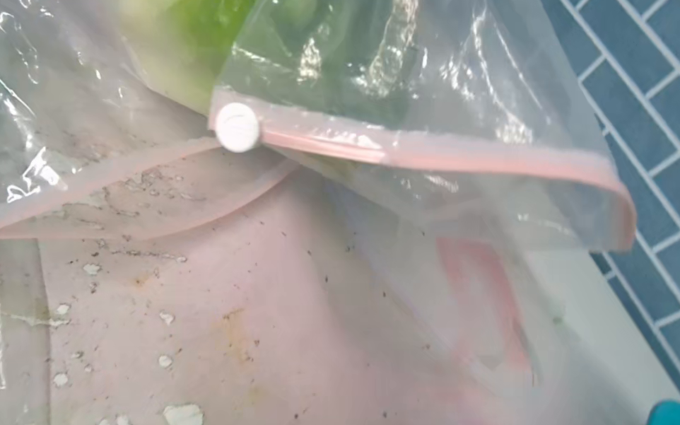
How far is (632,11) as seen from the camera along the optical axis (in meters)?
0.49

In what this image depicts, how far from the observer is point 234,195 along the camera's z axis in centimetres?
34.9

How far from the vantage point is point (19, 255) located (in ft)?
0.85

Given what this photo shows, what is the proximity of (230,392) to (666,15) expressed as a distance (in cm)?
51.3

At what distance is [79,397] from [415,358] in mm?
214

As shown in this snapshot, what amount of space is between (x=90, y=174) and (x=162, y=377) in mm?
128

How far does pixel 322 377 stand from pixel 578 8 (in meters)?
0.48

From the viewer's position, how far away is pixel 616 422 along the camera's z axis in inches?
16.42

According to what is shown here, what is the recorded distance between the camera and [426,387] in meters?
0.34

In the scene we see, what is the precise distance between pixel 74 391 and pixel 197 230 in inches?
4.39

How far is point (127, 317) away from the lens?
0.890 ft

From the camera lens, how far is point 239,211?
0.34 metres

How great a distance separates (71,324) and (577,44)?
0.56 metres

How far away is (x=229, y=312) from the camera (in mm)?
301

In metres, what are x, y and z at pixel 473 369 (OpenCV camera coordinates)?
(0.104, 0.113, 0.370)

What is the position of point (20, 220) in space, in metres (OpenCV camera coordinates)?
(-0.176, 0.004, 0.268)

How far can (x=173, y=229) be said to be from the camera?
0.31 metres

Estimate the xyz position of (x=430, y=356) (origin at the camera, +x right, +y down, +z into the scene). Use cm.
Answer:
(6.8, 10.0, 35.7)
